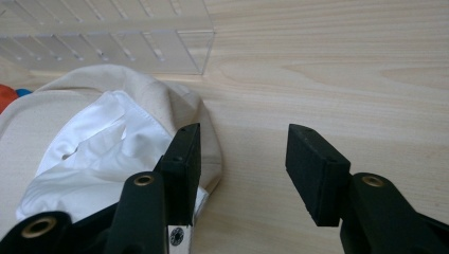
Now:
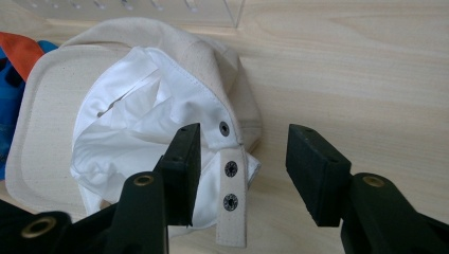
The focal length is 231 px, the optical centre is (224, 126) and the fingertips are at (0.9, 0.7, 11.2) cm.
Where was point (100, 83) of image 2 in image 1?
[69, 126]
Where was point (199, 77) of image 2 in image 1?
[151, 112]
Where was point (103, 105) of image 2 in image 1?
[69, 147]
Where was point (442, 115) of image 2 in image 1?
[386, 147]
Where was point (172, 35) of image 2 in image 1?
[132, 77]
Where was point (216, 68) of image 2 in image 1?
[167, 104]
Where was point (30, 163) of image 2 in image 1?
out of view
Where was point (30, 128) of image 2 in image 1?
out of view
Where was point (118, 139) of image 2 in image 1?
[76, 178]
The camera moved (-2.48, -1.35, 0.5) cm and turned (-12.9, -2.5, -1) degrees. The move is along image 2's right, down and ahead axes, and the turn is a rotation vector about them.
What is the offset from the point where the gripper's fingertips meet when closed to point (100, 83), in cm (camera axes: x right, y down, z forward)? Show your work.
In image 1: (69, 126)
Lens distortion: small
Without the rotation = (69, 126) rotated by (12.9, 2.5, 1) degrees = (80, 71)
Shift in x = 80 - 100 = -20 px
Pixels from centre = 80 - 224 = -144 px
Depth = (focal length * move right - pixels from centre * move ahead) / shift = (231 * (-2.48) - (-144) * 0.5) / (-20) = (-572.88 - (-72)) / (-20) = -500.88 / (-20) = 25.0 cm
Right of the camera ≈ -13.5 cm
Down from the camera ≈ -4.8 cm
Offset = (right, down, depth) - fingertips = (-13.5, -4.8, 25.0) - (0.9, 0.7, 11.2) = (-14.4, -5.5, 13.8) cm
If I closed now, would that point be between the fingertips? no
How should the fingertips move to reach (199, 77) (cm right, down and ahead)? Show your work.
In image 1: (151, 112)
Lens distortion: small
Without the rotation = (151, 112) rotated by (12.9, 2.5, 1) degrees = (160, 57)
Shift in x = 160 - 199 = -39 px
Pixels from centre = 160 - 224 = -64 px
Depth = (focal length * move right - pixels from centre * move ahead) / shift = (231 * (-2.48) - (-64) * 0.5) / (-39) = (-572.88 - (-32)) / (-39) = -540.88 / (-39) = 13.9 cm
Right of the camera = (x - centre x) * depth / focal length = (199 - 224) * 13.9 / 231 = -1.5 cm
Down from the camera = (y - centre y) * depth / focal length = (77 - 126) * 13.9 / 231 = -2.9 cm
Offset = (right, down, depth) - fingertips = (-1.5, -2.9, 13.9) - (0.9, 0.7, 11.2) = (-2.4, -3.6, 2.7) cm
If I closed now, would that point be between the fingertips? no
